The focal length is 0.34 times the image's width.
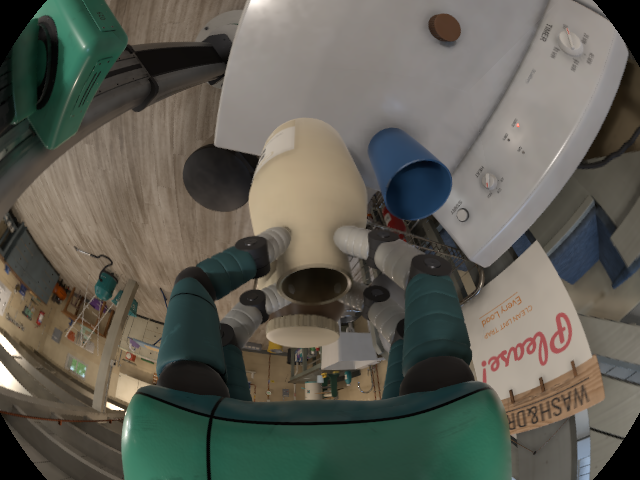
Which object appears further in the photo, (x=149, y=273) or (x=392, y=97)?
(x=149, y=273)

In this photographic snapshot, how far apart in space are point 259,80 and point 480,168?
1.520 feet

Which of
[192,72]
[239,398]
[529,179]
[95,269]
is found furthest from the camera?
[95,269]

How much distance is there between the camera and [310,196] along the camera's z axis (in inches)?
4.95

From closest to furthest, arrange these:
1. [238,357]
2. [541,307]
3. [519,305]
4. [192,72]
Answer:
1. [238,357]
2. [541,307]
3. [519,305]
4. [192,72]

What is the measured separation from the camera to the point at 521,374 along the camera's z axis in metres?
0.297

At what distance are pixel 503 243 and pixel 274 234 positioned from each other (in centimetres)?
49.8

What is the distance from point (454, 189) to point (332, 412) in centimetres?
52.2

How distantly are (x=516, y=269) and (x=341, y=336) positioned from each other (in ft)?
6.764

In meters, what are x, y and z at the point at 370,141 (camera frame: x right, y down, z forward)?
(0.096, -0.188, 0.381)

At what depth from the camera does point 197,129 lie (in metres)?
1.126

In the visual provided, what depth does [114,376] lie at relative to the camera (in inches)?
103.64

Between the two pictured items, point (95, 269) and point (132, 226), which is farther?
point (95, 269)

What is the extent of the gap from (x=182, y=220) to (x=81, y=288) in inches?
188.45

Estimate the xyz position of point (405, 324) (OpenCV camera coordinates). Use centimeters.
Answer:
(2.7, 2.6, 6.1)

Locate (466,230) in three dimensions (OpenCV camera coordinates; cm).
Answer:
(32.8, -2.1, 41.5)

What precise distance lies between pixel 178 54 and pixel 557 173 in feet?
3.577

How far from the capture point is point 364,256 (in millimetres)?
111

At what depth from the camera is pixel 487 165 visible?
34.7 cm

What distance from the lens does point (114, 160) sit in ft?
3.743

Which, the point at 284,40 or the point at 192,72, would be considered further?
the point at 192,72

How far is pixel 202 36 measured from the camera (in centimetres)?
67.4

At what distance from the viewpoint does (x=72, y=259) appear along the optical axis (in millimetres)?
2067
